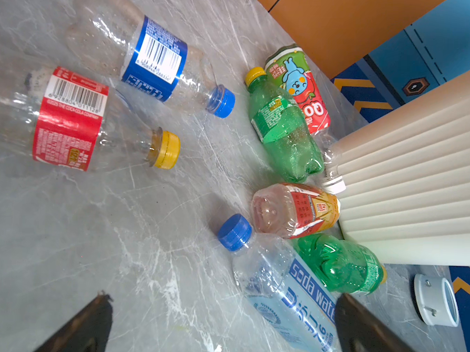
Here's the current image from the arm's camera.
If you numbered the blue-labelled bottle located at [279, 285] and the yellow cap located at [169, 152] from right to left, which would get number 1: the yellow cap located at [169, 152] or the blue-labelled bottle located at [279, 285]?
The blue-labelled bottle.
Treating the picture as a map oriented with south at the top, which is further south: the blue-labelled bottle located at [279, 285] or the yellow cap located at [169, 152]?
The yellow cap.
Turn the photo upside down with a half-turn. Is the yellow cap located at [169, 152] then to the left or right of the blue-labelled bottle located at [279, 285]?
Right.
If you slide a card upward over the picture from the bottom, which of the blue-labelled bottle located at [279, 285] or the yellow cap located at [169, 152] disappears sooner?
The blue-labelled bottle.
